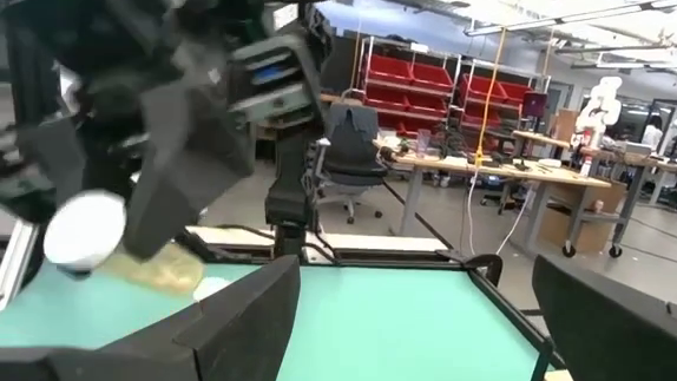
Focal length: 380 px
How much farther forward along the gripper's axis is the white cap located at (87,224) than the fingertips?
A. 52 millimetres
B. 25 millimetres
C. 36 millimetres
C.
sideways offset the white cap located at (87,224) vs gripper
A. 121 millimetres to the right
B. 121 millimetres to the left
B.
